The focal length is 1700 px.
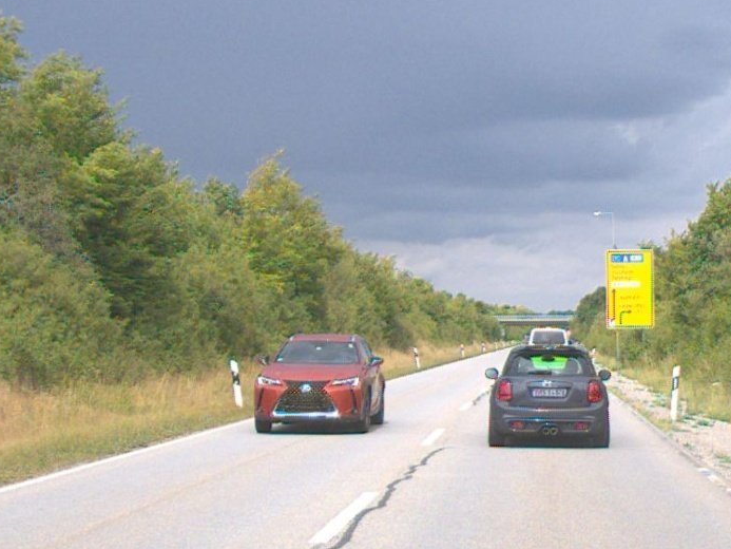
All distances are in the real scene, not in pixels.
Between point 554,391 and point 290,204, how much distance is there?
5110 centimetres

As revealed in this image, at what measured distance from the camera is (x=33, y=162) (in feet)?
131

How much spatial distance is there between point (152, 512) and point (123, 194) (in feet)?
102

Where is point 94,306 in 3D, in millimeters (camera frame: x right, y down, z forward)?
(-6029, 701, 39343)

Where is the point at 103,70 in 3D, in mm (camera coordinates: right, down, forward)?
(-6375, -4782, 43300)

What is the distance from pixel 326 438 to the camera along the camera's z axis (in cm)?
2530

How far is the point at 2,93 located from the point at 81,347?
7.58m

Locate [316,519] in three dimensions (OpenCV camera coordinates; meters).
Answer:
(-0.39, 1.91, 14.02)

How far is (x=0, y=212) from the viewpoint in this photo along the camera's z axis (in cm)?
3946

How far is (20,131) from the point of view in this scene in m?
39.9

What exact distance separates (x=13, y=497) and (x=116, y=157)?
2545cm

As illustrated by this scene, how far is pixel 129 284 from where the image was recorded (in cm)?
4410

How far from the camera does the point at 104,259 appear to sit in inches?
1697

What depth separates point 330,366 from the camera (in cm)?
2847

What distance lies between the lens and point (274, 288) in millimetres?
65943

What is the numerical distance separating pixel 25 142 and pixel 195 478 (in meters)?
23.5

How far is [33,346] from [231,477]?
15.5 metres

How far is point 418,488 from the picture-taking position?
16911mm
